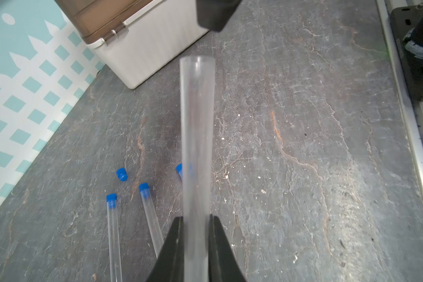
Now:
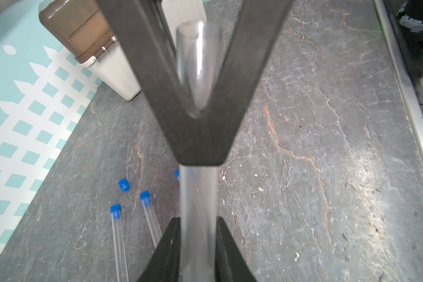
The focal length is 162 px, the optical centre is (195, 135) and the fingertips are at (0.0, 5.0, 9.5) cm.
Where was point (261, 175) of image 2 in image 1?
[264, 178]
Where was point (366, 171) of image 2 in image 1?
[366, 183]
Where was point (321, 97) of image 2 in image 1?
[327, 109]
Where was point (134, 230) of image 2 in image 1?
[130, 221]
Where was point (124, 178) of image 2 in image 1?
[122, 168]
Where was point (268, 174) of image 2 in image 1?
[271, 177]
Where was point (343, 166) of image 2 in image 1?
[344, 176]
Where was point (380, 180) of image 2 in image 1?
[378, 193]
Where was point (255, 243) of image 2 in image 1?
[255, 243]
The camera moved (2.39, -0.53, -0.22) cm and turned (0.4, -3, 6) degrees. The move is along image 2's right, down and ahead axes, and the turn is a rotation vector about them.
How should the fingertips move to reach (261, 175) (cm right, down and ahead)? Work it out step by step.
Match in image 1: (264, 178)
Lens distortion: small
Without the rotation = (264, 178) rotated by (-0.4, 3, -6) degrees = (279, 172)
Shift in x = 279 − 261 = 18 px
Pixels from centre = 279 − 195 = 84 px
Depth = (focal length × move right − pixels from centre × move ahead) / shift = (162 × 2.39 − 84 × (-0.22)) / 18 = (387.18 − (-18.48)) / 18 = 405.66 / 18 = 22.5 cm
Right of the camera ≈ 9.2 cm
Down from the camera ≈ 5.2 cm
Offset = (right, down, depth) − fingertips = (9.2, 5.2, 22.5) − (0.0, 5.0, 9.5) = (9.2, 0.2, 13.0) cm
Would closing now pinch that exact spot? no
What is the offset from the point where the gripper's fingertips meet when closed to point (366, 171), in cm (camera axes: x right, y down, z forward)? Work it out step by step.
Match in image 1: (366, 183)
Lens distortion: small
Without the rotation = (366, 183) rotated by (-0.4, 3, -6) degrees = (390, 167)
Shift in x = 390 − 366 = 24 px
Pixels from centre = 390 − 195 = 195 px
Depth = (focal length × move right − pixels from centre × move ahead) / shift = (162 × 2.39 − 195 × (-0.22)) / 24 = (387.18 − (-42.9)) / 24 = 430.08 / 24 = 17.9 cm
Right of the camera ≈ 19.0 cm
Down from the camera ≈ 3.7 cm
Offset = (right, down, depth) − fingertips = (19.0, 3.7, 17.9) − (0.0, 5.0, 9.5) = (19.0, -1.3, 8.4) cm
Would closing now pinch that exact spot? no
